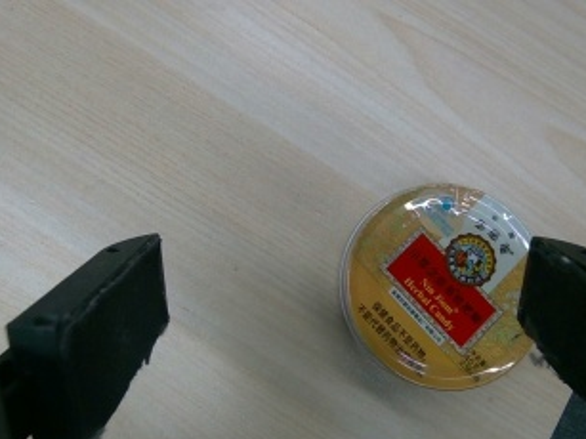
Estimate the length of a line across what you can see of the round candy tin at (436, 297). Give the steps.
Actual size ≈ 6.7 cm
Edges: (436, 186), (436, 386)
Apparent size = 386 - 186 = 200 px
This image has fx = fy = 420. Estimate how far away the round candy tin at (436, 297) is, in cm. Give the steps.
Depth = focal length × actual size / apparent size = 420 × 6.7 / 200 = 14.1 cm
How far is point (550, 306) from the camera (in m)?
0.083
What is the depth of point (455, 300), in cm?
13.8
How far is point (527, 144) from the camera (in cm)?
17.5
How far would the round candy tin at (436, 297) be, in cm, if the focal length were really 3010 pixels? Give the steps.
Depth = focal length × actual size / apparent size = 3010 × 6.7 / 200 = 100.8 cm
